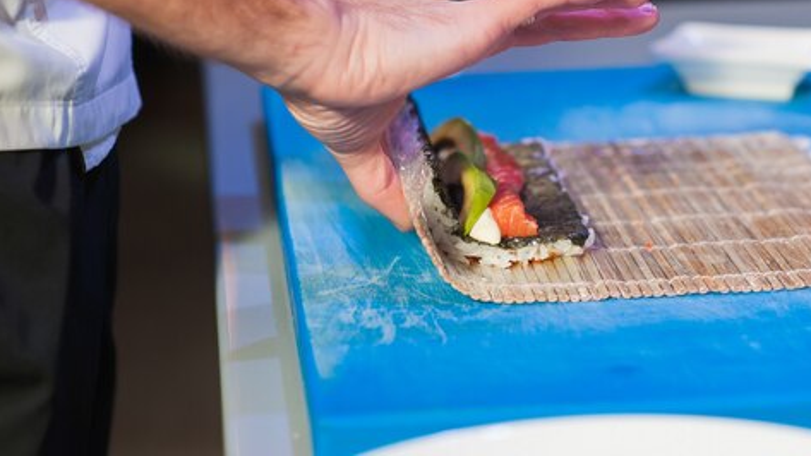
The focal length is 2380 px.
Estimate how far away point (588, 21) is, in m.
1.200
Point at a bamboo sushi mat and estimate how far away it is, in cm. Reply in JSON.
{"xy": [696, 225], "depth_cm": 120.4}
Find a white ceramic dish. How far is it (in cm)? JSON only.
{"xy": [746, 57], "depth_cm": 143.4}
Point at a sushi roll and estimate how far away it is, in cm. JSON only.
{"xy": [486, 194], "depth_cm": 115.7}
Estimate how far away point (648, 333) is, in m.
1.080
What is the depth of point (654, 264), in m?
1.149
